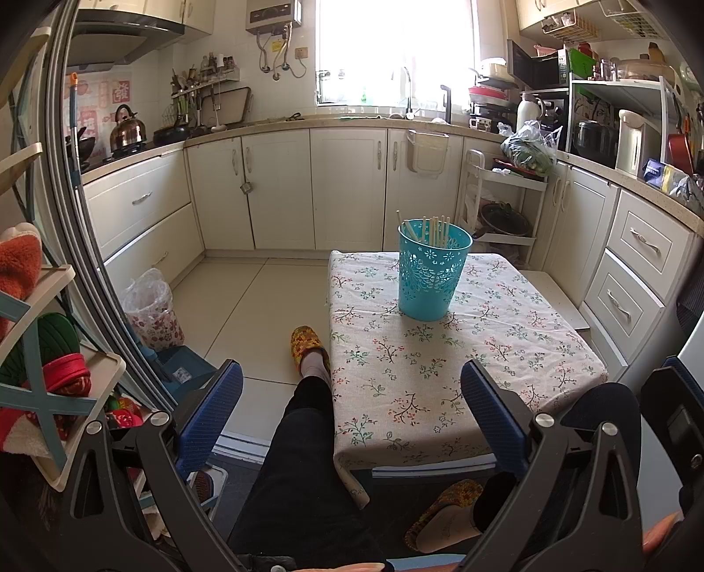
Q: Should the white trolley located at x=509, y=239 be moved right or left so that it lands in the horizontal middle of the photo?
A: left
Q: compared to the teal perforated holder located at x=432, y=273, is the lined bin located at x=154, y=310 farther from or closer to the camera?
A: farther
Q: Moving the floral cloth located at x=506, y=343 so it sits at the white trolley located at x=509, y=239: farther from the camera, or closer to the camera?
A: farther
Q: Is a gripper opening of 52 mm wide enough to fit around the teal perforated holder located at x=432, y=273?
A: no
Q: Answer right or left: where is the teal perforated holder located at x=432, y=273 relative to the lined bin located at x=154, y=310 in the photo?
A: right
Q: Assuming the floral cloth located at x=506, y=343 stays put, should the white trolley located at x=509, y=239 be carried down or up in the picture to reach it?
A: down
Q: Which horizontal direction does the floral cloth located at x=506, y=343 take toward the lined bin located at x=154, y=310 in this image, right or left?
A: left
